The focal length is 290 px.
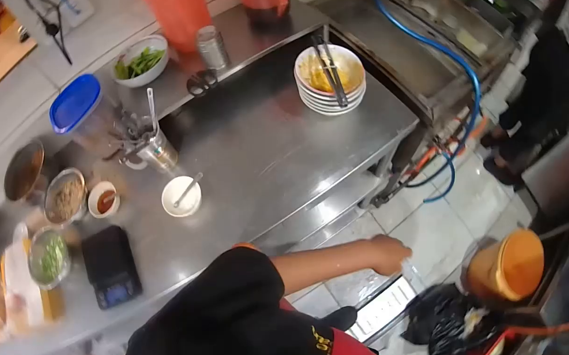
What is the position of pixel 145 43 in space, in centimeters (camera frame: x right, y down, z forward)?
(-38.3, -38.0, 68.4)

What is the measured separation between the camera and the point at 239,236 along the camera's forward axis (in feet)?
2.00

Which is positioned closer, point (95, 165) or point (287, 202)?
point (287, 202)

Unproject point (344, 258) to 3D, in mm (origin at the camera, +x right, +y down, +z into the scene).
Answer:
(93, 124, 426)

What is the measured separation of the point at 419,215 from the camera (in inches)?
56.01

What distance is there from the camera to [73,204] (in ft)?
2.16

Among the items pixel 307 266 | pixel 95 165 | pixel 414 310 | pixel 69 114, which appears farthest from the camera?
pixel 414 310

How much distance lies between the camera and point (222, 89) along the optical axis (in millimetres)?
794

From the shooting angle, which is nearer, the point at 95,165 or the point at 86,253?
the point at 86,253

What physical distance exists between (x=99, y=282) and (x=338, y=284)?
1.06 m

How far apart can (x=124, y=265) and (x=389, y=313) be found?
120.5cm

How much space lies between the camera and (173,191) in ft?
2.03

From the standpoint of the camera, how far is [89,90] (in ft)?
1.90

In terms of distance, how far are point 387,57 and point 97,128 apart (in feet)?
2.94

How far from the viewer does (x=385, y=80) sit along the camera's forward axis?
2.520 feet

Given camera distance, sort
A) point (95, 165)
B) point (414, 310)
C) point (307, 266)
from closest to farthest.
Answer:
point (307, 266), point (95, 165), point (414, 310)

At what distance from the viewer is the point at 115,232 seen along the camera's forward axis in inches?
22.89

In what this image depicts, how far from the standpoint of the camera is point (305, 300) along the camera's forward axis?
48.92 inches

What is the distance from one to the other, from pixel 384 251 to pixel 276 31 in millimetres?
632

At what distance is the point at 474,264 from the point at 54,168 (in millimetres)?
1945

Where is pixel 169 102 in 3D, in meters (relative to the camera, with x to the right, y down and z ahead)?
(-0.292, -0.194, 0.684)

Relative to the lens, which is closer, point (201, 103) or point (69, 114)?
point (69, 114)

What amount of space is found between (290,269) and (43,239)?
699 mm
